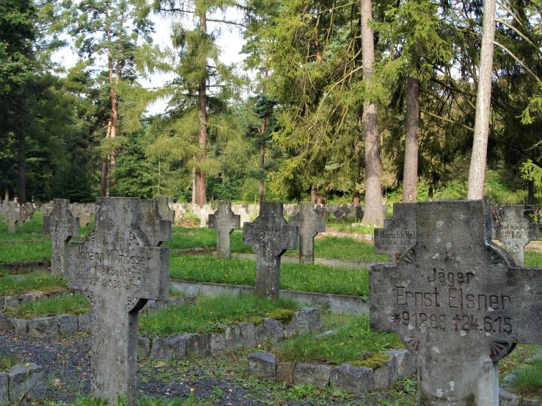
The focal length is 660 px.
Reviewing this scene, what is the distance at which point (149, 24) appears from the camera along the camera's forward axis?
40.4 m

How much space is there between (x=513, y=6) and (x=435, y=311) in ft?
68.4

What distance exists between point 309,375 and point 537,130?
19.7 metres

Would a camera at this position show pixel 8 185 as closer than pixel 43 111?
No

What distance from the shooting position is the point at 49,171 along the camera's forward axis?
50199mm

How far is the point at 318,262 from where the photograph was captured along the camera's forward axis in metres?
15.2

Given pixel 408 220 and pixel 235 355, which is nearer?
pixel 235 355

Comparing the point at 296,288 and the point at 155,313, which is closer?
the point at 155,313

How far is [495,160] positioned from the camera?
26293mm

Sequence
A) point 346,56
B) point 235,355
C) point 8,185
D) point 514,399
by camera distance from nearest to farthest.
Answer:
point 514,399
point 235,355
point 346,56
point 8,185

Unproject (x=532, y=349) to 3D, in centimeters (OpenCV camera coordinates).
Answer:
(297, 166, 809)

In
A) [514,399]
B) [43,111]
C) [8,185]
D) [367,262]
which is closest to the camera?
[514,399]

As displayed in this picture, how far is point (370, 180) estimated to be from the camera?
72.7ft

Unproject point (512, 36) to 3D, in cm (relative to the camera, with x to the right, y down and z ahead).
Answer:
(817, -571, 2327)

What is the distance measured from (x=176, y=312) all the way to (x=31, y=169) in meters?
44.0

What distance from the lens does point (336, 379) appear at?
633 cm

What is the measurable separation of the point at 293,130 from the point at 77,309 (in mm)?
15652

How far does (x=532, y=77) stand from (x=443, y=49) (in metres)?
3.64

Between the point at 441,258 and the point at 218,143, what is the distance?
1145 inches

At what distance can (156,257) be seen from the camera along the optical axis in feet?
14.7

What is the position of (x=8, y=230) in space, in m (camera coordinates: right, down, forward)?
(-9.10, 0.97, 22.34)

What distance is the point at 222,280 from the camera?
470 inches

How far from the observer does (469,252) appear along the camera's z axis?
12.2 ft
